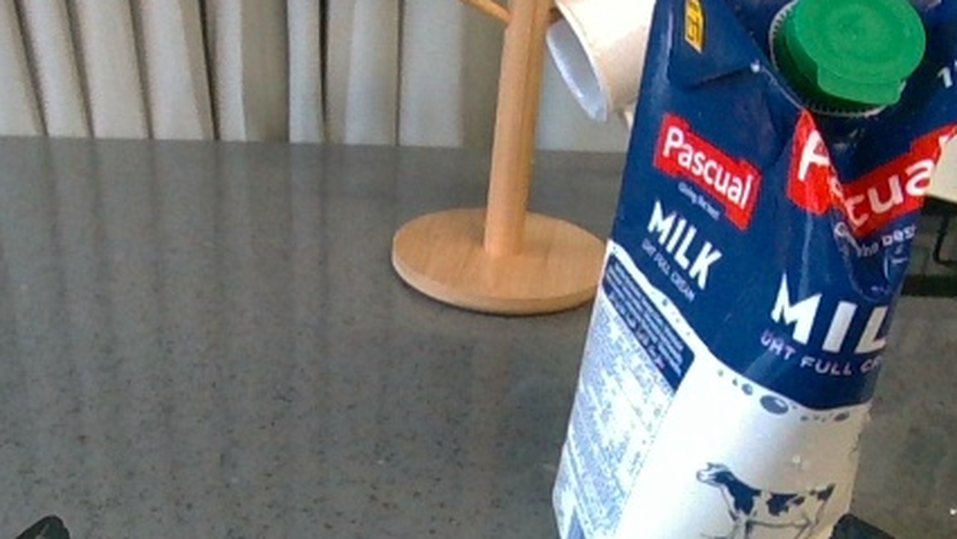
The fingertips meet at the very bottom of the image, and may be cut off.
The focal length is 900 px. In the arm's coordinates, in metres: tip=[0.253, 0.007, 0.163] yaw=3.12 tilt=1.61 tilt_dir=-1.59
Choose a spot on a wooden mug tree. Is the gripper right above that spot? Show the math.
Wooden mug tree: pixel (497, 259)
Spot straight below the gripper: below the image
Offset right in the image ≈ 0.076 m
Offset up in the image ≈ 0.386 m
Image right, in the arm's axes = (cos(yaw), sin(yaw)) = (cos(3.12), sin(3.12)) = (-1.000, 0.022)
Image up, in the arm's axes = (-sin(yaw), cos(yaw)) = (-0.022, -1.000)
Move = offset right · image right + offset up · image up = 0.076 · (-1.000, 0.022) + 0.386 · (-0.022, -1.000) = (-0.084, -0.384) m
Goal = tip + move = (0.253, 0.007) + (-0.084, -0.384) = (0.169, -0.377) m
Length of the move = √((-0.084)² + (-0.384)²) = 0.393 m
Lined up (within 0.02 m)? 0.393 ≥ 0.02, so no
